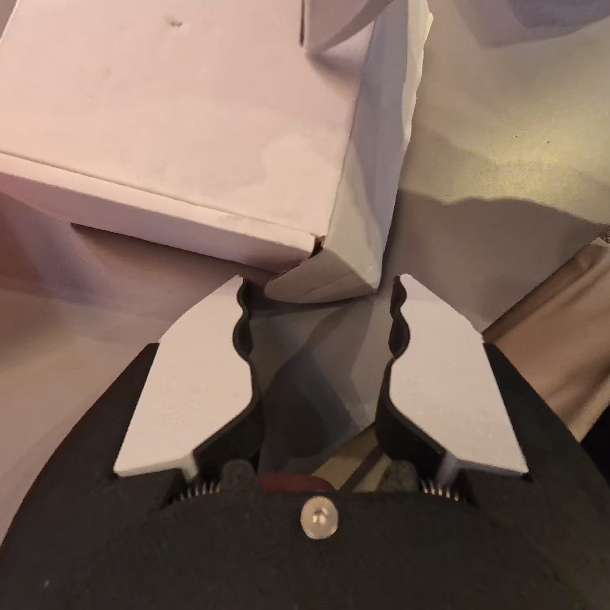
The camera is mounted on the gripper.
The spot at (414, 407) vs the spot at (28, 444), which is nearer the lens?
spot at (414, 407)
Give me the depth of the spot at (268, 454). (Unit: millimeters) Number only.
140
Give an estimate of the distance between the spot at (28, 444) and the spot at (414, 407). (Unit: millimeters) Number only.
150
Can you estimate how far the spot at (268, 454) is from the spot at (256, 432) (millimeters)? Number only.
74
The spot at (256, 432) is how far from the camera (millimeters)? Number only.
75
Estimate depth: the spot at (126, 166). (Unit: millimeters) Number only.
94
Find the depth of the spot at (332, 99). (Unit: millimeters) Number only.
105
